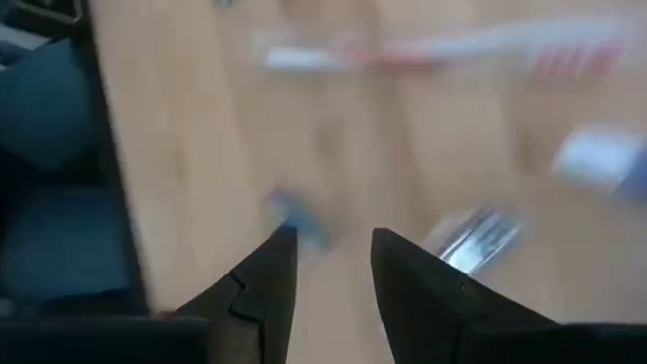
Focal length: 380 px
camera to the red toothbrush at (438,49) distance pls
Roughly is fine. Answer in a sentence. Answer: In this image, the depth of the red toothbrush at (438,49) is roughly 18 centimeters.
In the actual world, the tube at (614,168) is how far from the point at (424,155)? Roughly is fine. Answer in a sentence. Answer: The vector from the tube at (614,168) to the point at (424,155) has a length of 7 centimeters.
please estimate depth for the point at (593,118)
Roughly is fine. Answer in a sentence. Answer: From the viewpoint of this photo, the point at (593,118) is 16 centimeters away.
